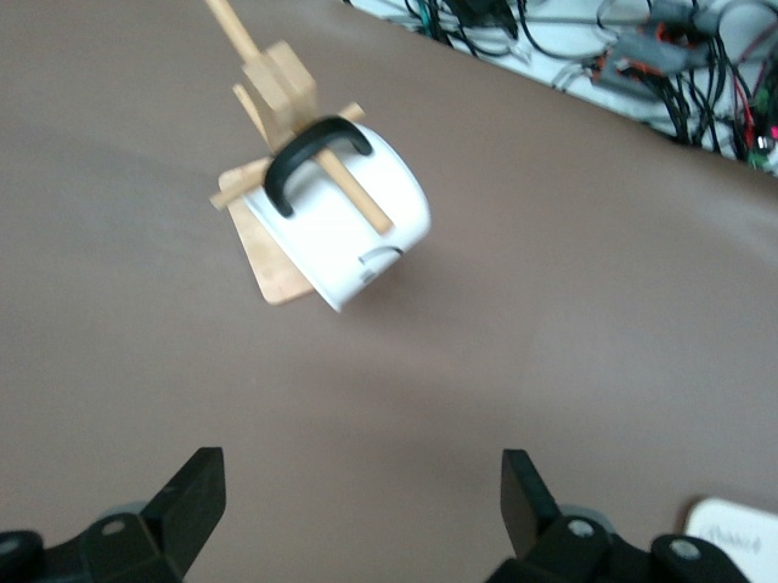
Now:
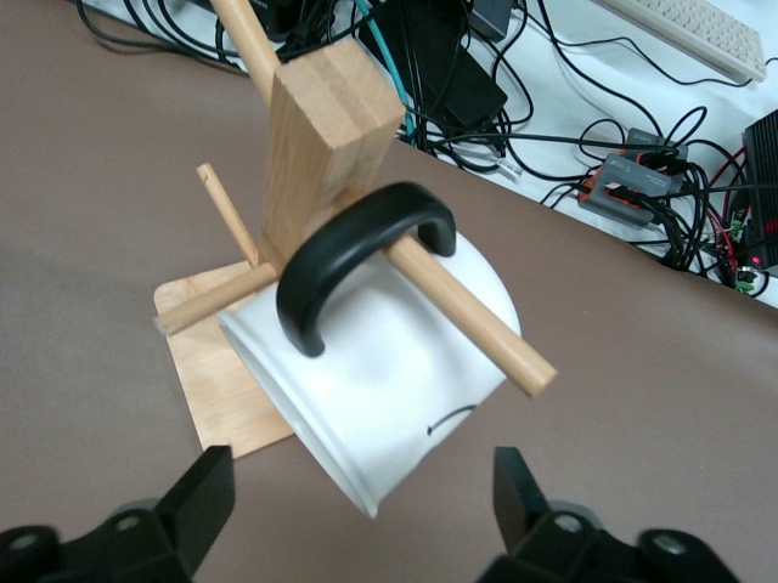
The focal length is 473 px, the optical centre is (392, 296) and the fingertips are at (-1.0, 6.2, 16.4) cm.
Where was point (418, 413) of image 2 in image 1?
[349, 250]
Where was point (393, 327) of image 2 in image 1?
[332, 199]
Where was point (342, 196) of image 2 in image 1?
[295, 125]
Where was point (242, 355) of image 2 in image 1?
[256, 220]
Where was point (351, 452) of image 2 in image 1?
[317, 274]
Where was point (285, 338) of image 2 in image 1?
[272, 208]
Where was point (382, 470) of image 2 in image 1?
[338, 284]
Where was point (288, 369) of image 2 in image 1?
[274, 225]
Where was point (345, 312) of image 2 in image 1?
[307, 193]
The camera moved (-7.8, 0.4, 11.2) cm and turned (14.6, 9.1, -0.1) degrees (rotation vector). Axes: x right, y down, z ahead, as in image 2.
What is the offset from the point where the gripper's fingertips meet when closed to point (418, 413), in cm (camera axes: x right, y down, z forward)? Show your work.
Match in image 1: (349, 250)
Lens distortion: small
Corrected for the turn = (349, 250) rotated by (-14.6, -9.1, 0.1) degrees = (270, 372)
Disparity in x = 270 - 418 = -148 px
Pixels from centre = 270 - 392 = -122 px
Depth = (focal length × move right - pixels from centre × move ahead) / disparity = (473 × (-7.8) - (-122) × 11.2) / (-148) = (-3689.4 - (-1366.4)) / (-148) = -2323 / (-148) = 15.7 cm
Right of the camera = (x - centre x) × depth / focal length = (418 - 392) × 15.7 / 473 = 0.9 cm
Down from the camera = (y - centre y) × depth / focal length = (413 - 296) × 15.7 / 473 = 3.9 cm
Offset = (right, down, depth) - fingertips = (0.9, 3.9, 15.7) - (-1.0, 6.2, 16.4) = (1.9, -2.3, -0.7) cm
Is that point where the fingertips would close? no
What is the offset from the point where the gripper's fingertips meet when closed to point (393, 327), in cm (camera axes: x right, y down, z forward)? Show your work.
Match in image 1: (332, 199)
Lens distortion: small
Corrected for the turn = (332, 199) rotated by (-14.6, -9.1, 0.1) degrees = (255, 320)
Disparity in x = 255 - 393 = -138 px
Pixels from centre = 255 - 392 = -137 px
Depth = (focal length × move right - pixels from centre × move ahead) / disparity = (473 × (-7.8) - (-137) × 11.2) / (-138) = (-3689.4 - (-1534.4)) / (-138) = -2155 / (-138) = 15.6 cm
Right of the camera = (x - centre x) × depth / focal length = (393 - 392) × 15.6 / 473 = 0.0 cm
Down from the camera = (y - centre y) × depth / focal length = (327 - 296) × 15.6 / 473 = 1.0 cm
Offset = (right, down, depth) - fingertips = (0.0, 1.0, 15.6) - (-1.0, 6.2, 16.4) = (1.0, -5.2, -0.8) cm
Is that point where the fingertips would close? no
